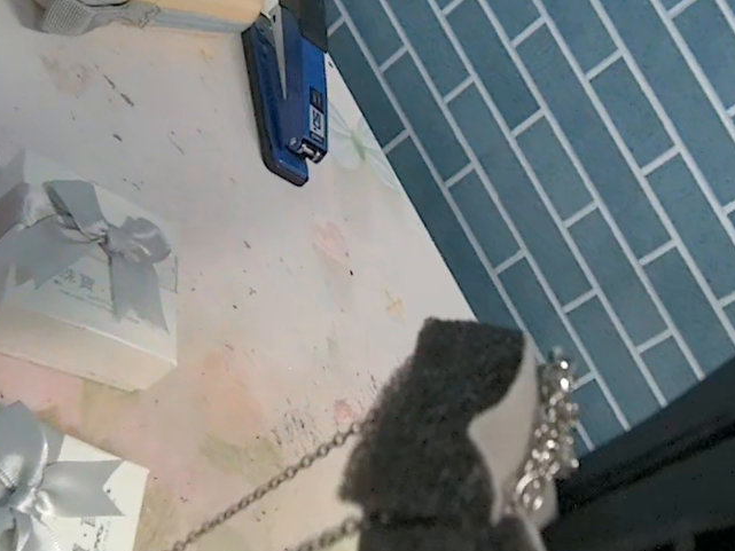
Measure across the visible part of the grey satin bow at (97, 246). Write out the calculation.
Real size ≈ 5.2 cm
Edges: (31, 224), (156, 266)
Apparent size = √((156 - 31)² + (266 - 224)²) = 132 px
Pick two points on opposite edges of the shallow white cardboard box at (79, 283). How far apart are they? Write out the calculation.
Real size ≈ 7.4 cm
Edges: (54, 366), (109, 189)
Apparent size = √((109 - 54)² + (366 - 189)²) = 185 px
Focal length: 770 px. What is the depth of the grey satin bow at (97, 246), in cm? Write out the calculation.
Distance = focal length × real size / apparent size = 770 × 5.2 / 132 = 30.3 cm
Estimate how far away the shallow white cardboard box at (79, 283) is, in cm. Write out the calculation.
Distance = focal length × real size / apparent size = 770 × 7.4 / 185 = 30.8 cm
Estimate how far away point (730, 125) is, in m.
0.635
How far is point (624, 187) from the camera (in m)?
0.677
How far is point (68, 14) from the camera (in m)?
0.403
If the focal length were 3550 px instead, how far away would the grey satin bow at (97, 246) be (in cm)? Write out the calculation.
Distance = focal length × real size / apparent size = 3550 × 5.2 / 132 = 139.8 cm
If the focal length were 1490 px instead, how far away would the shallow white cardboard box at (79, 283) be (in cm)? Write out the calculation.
Distance = focal length × real size / apparent size = 1490 × 7.4 / 185 = 59.6 cm
